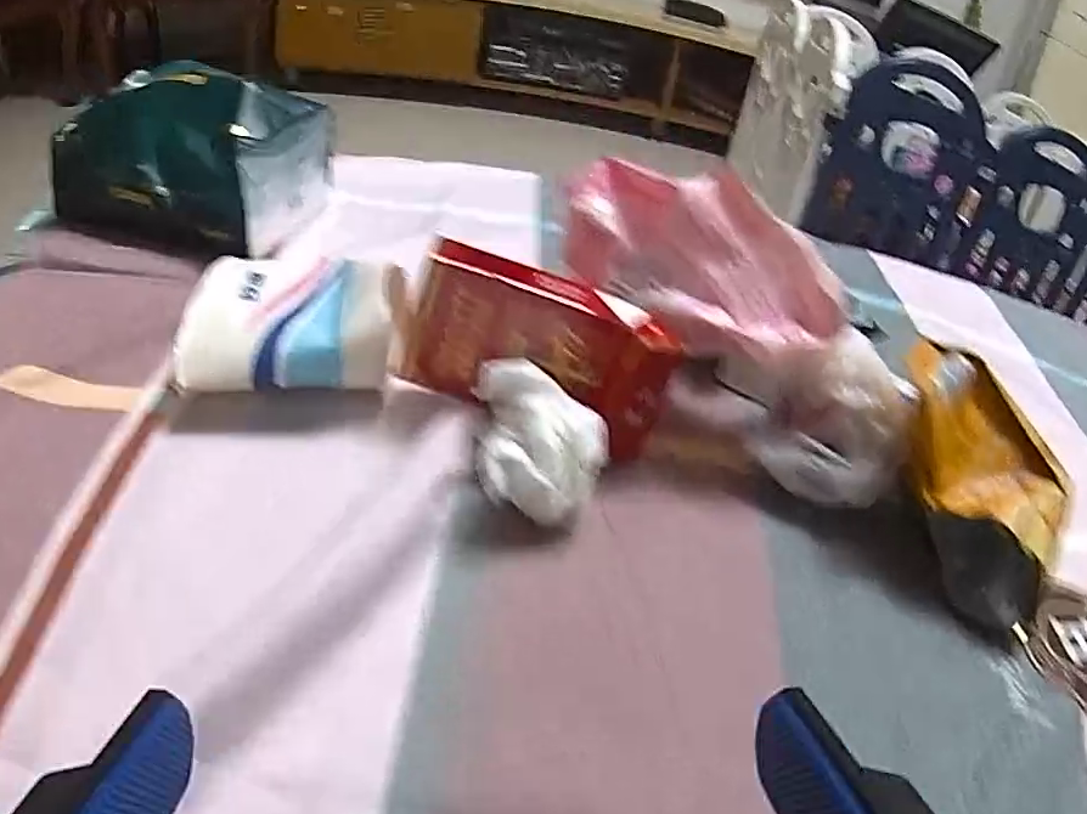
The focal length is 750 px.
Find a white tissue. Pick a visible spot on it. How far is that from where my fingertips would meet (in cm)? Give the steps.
Where the fingertips would meet: pixel (470, 688), depth ≈ 13.1 cm
White tissue: pixel (545, 451), depth ≈ 25.0 cm
Forward = object depth − fingertip depth = 25.0 − 13.1 = 11.9 cm
Right of the fingertips ≈ 2.5 cm
Down from the fingertips ≈ -4.9 cm
Distance = √(forward² + right² + down²) = √(11.9² + 2.5² + (-4.9)²) = 13.1 cm
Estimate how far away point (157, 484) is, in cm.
26.0
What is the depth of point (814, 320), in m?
0.266
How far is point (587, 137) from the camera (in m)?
2.025
